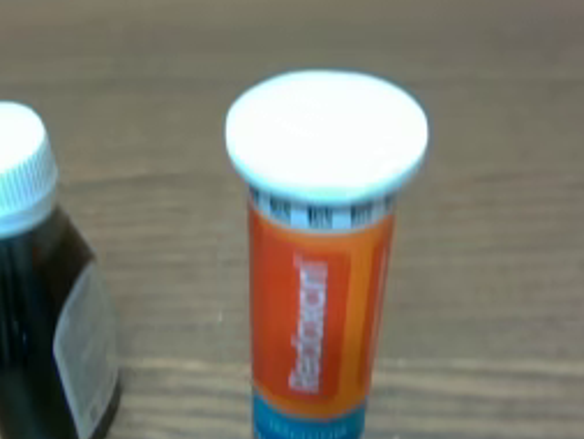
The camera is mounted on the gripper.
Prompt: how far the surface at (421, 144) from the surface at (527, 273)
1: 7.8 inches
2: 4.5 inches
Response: 1

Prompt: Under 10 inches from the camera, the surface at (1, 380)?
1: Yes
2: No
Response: 1

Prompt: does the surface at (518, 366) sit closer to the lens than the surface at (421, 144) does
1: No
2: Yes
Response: 1

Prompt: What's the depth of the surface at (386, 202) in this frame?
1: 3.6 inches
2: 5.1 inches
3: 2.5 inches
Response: 2

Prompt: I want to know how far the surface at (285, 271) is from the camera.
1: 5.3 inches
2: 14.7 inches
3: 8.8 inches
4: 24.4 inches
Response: 1

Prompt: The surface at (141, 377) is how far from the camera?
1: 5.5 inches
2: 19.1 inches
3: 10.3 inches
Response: 3

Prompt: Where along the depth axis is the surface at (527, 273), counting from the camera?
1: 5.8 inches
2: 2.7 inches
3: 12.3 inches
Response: 3

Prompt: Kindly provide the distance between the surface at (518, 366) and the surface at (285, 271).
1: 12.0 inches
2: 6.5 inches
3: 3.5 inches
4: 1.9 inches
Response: 2

